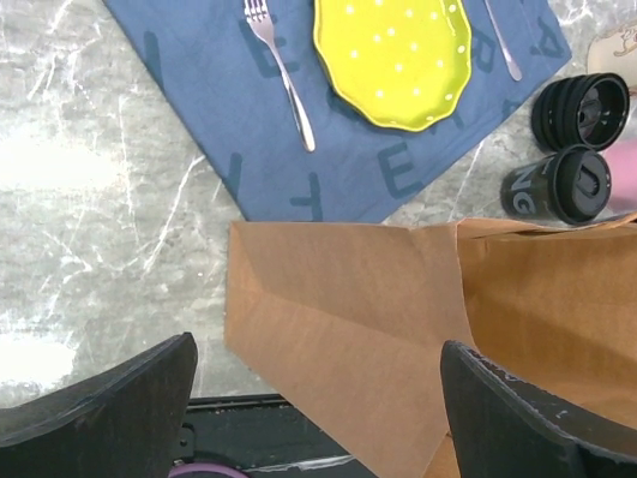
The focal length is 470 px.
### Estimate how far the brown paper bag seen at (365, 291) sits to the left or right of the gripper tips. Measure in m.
right: 0.021 metres

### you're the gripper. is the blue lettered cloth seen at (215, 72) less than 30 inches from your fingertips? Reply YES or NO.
YES

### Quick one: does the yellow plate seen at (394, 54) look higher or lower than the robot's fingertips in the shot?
higher

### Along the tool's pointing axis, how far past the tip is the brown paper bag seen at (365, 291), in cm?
about 7.8 centimetres

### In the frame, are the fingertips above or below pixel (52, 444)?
above

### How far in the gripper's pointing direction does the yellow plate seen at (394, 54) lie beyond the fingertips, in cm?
about 43.4 centimetres

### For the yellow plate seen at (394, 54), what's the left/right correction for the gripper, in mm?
right: 63 millimetres

